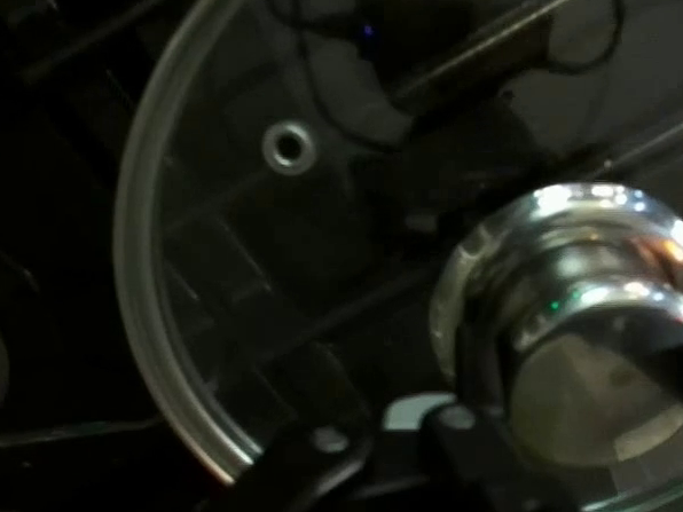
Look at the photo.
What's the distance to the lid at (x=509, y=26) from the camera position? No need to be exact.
18cm

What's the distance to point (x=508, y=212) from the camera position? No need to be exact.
17cm

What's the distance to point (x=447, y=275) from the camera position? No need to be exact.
18cm

